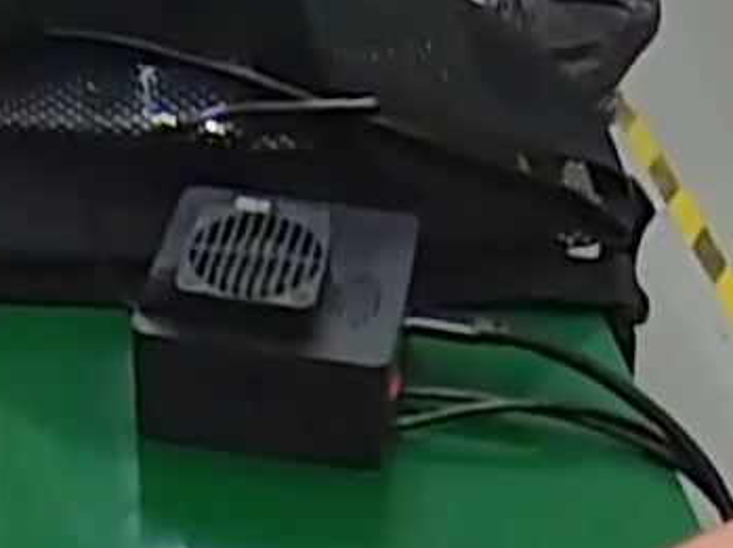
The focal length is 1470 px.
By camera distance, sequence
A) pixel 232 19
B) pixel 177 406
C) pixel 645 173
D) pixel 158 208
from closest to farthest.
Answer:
pixel 177 406
pixel 158 208
pixel 232 19
pixel 645 173

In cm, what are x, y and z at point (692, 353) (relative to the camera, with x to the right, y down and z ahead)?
(36.4, 9.0, 166.3)

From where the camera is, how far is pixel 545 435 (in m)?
0.457

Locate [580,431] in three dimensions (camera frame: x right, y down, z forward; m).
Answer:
(0.066, 0.049, 0.454)

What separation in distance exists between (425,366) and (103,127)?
0.435 ft

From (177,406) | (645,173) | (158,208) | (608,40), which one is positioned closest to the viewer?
(177,406)

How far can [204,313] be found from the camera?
41.4 cm

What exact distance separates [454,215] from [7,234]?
0.150 m

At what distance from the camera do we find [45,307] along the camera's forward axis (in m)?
0.497

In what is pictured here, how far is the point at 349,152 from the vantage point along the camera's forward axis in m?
0.460

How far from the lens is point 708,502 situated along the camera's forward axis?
44.2 centimetres

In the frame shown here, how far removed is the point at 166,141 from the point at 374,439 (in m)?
0.122

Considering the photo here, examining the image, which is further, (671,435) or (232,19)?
(232,19)

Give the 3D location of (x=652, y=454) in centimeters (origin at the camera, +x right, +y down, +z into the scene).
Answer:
(8.7, 5.5, 44.9)

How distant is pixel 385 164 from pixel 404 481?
100 millimetres

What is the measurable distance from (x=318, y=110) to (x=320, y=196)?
3.7 centimetres

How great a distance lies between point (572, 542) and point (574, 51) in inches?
28.67

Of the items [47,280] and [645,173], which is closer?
[47,280]

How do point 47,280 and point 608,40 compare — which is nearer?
point 47,280

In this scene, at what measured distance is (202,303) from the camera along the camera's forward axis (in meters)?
0.413

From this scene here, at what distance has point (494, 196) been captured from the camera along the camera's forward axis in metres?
0.489

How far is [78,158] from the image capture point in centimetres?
48.3

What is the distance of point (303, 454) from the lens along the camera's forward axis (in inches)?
17.41
